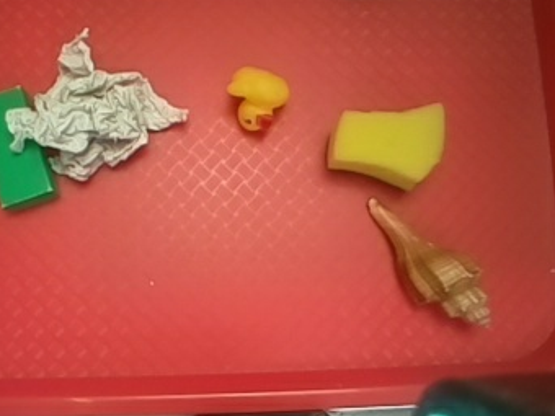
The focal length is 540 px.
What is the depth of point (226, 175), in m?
0.308
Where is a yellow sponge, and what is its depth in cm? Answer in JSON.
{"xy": [386, 144], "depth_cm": 29.5}
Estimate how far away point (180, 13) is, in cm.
31.3
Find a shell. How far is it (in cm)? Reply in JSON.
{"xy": [430, 265], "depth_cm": 29.3}
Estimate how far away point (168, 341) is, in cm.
30.0
